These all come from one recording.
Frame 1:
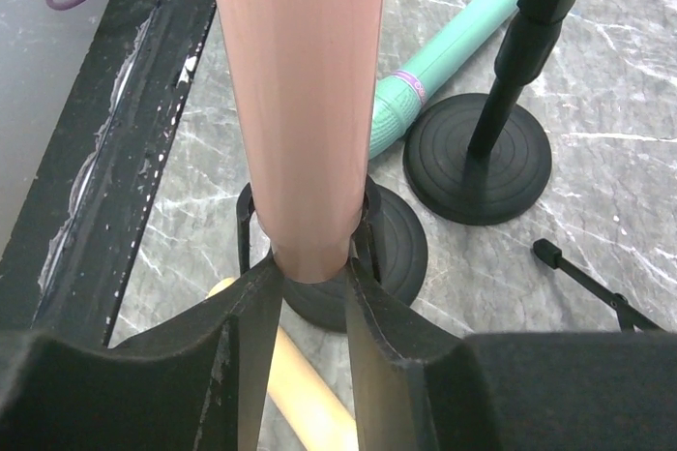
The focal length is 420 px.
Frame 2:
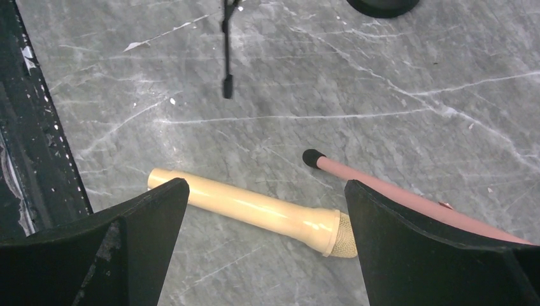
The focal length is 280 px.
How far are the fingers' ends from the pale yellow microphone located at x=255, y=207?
14.3cm
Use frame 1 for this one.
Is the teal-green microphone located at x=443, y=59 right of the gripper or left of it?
Right
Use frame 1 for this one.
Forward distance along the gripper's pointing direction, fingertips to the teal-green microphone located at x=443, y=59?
22.6cm
